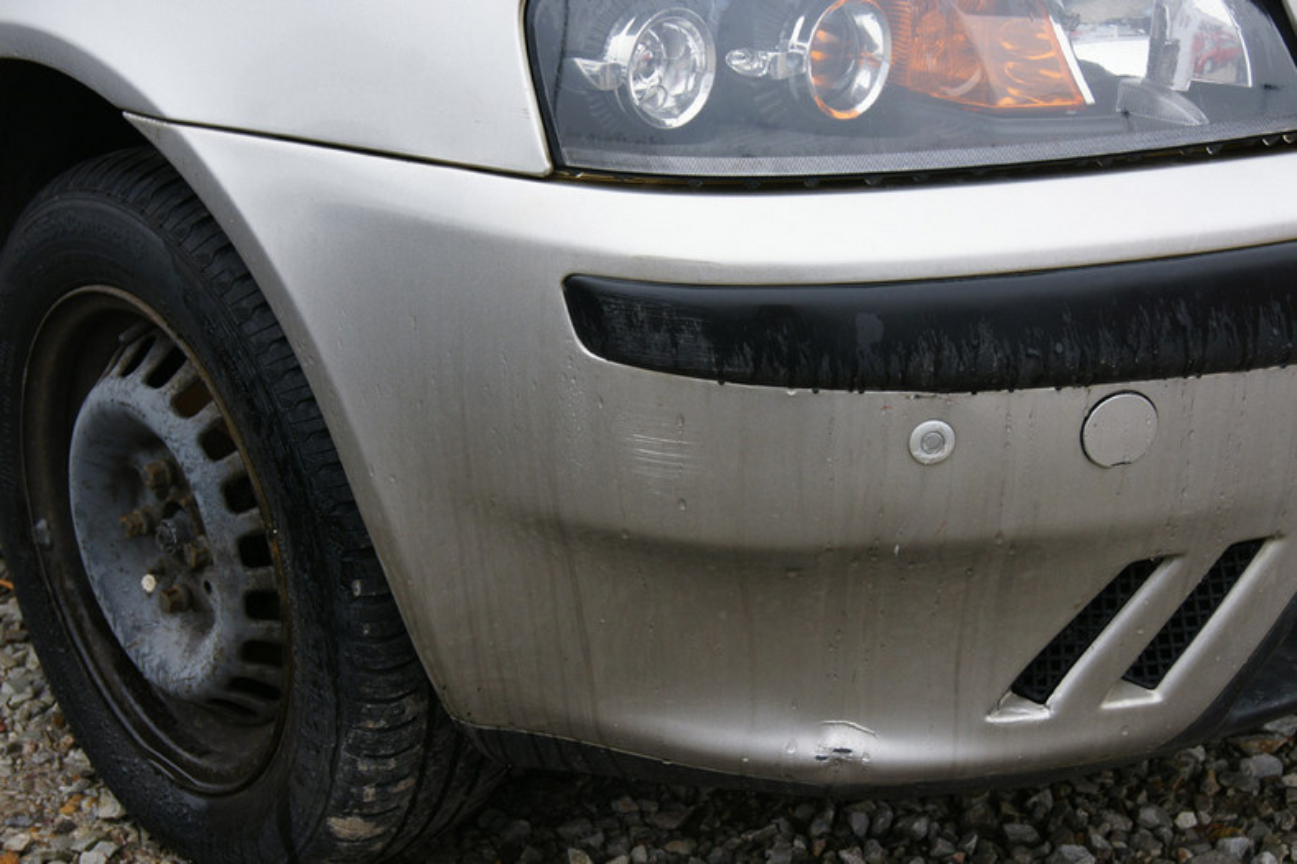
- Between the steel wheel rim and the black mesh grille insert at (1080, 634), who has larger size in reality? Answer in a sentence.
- The bigger of the two, the steel wheel rim or the black mesh grille insert at (1080, 634), is the steel wheel rim.
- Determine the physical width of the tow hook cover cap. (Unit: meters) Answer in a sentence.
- The tow hook cover cap has a width of 0.05 m.
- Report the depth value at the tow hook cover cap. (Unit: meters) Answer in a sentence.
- From the look of it, the tow hook cover cap is 1.19 m from the camera.
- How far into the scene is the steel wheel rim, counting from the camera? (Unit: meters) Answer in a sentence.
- The steel wheel rim appears at a camera distance of 1.72 m.
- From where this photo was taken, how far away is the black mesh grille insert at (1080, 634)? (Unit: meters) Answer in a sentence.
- The camera is separated from the black mesh grille insert at (1080, 634) by 1.28 m.
